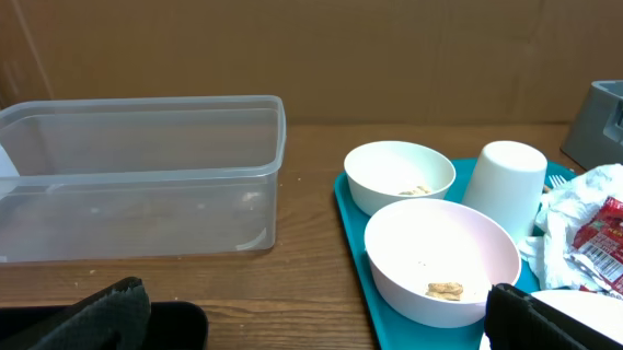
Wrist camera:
**Question:** Depth estimate for the spot at (x=99, y=329), please. Use a full sentence.
**Answer:** The spot at (x=99, y=329) appears at a camera distance of 76mm.

**Question:** How far does the spot at (x=274, y=141) lie from the point of view of this shot? Use a full sentence.
**Answer:** The distance between the lens and the spot at (x=274, y=141) is 450mm.

**Question:** The spot at (x=450, y=217) vs the spot at (x=580, y=146): is the first one nearer the camera? Answer yes or no.
**Answer:** yes

